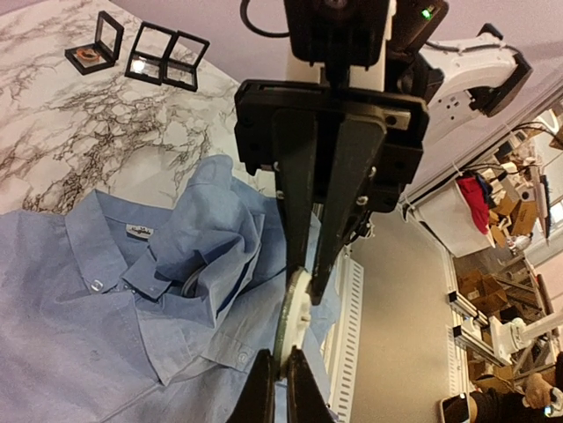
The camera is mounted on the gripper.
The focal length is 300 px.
<question>Estimate how far point 369,330 lies from point 315,91 in the physical scene.</question>
<answer>45.3 cm</answer>
<question>Compute the depth of point 467,115 in camera coordinates.</question>
<answer>40.3 cm</answer>
<question>how far away is point 529,251 from the camera in this shot</question>
<answer>263.0 cm</answer>
<question>How much farther away does point 383,312 sit than point 64,84?</question>
<answer>17.3 cm</answer>
